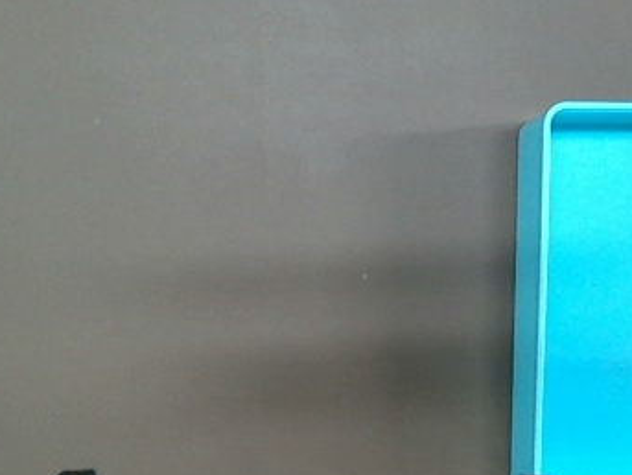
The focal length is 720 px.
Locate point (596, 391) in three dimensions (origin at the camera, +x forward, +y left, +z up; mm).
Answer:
(571, -230, -126)

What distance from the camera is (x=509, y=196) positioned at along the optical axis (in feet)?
1.821

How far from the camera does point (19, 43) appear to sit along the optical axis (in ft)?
1.818

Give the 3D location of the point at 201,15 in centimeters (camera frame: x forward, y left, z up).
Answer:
(54.7, 8.6, 16.9)

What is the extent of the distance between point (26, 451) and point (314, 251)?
288 millimetres

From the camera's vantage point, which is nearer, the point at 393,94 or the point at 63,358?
the point at 393,94

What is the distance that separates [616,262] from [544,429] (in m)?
0.150

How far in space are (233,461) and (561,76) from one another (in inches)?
15.97

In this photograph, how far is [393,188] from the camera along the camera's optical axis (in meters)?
0.558

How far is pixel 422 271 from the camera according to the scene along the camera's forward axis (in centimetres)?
56.5

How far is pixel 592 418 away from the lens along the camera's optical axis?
574 mm

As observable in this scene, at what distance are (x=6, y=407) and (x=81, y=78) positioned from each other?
27.2 cm

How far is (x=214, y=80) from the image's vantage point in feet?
1.812

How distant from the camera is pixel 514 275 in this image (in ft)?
1.846

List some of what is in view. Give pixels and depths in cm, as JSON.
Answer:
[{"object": "brown table", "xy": [172, 67], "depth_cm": 55.2}]

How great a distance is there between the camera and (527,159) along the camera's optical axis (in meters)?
0.508

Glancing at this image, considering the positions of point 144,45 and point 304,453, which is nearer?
point 144,45
